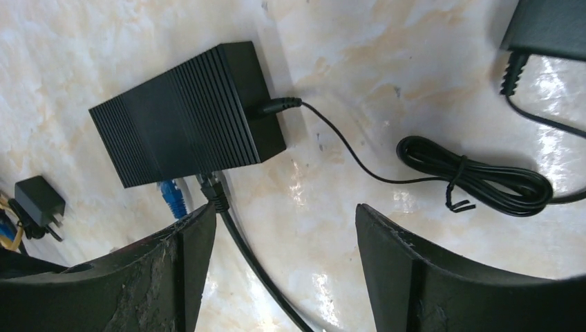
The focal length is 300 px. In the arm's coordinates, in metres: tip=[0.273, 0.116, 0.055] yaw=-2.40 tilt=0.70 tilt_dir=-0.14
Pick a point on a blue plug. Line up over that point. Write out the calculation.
Blue plug: at (169, 190)
Spot straight below the gripper: (318, 180)
Error right in the image ≈ -0.111 m
Error up in the image ≈ -0.023 m
Image right, in the arm's axes = (cos(yaw), sin(yaw)) = (cos(-2.40), sin(-2.40)) = (-0.737, -0.675)
Image up, in the arm's axes = (-sin(yaw), cos(yaw)) = (0.675, -0.737)
Move = error right * image right + error up * image up = -0.111 * (-0.737, -0.675) + (-0.023) * (0.675, -0.737) = (0.066, 0.092) m
Goal = tip + move = (0.273, 0.116) + (0.066, 0.092) = (0.339, 0.208) m
Distance to move = sqrt(0.066^2 + 0.092^2) = 0.113 m
Already lined up (within 0.02 m)? 0.113 >= 0.02, so no
